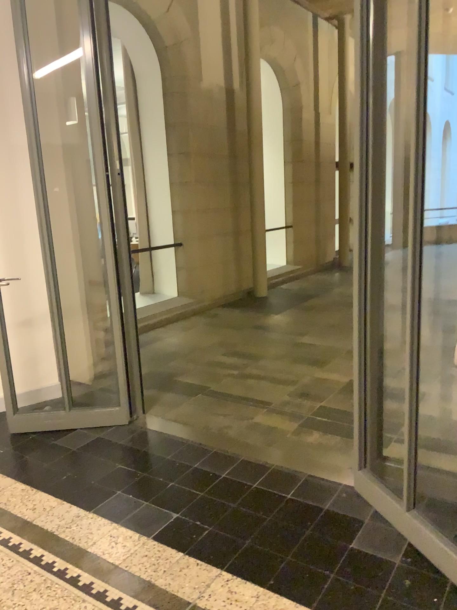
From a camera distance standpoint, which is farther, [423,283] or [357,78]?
[357,78]

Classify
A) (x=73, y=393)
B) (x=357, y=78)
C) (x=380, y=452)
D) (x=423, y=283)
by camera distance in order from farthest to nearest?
(x=73, y=393) > (x=380, y=452) > (x=357, y=78) > (x=423, y=283)

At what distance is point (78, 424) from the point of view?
11.3ft

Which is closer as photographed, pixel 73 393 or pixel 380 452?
pixel 380 452

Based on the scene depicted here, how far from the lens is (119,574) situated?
208cm

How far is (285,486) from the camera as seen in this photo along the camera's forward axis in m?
2.62

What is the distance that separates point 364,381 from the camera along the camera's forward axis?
8.62 ft

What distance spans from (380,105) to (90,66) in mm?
1766

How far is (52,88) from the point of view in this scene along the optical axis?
381 cm

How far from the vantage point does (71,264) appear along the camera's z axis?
436cm

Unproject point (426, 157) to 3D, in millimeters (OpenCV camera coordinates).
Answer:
(749, -531, 1907)

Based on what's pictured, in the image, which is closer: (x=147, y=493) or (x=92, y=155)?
(x=147, y=493)

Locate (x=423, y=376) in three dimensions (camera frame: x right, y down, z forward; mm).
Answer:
(826, 329, 2129)

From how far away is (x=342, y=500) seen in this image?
8.12ft

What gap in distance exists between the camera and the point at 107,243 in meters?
3.31

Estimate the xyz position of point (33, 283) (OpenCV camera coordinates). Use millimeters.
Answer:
(-1490, -113, 3881)

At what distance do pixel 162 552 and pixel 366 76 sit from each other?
88.3 inches

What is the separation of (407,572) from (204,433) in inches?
60.7

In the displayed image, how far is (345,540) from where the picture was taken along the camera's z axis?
2203 mm

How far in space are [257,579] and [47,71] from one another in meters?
3.60

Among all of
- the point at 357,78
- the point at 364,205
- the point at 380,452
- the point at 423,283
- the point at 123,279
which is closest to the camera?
the point at 423,283

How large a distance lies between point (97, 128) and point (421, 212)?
2.04m

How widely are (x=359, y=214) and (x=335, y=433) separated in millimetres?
1453
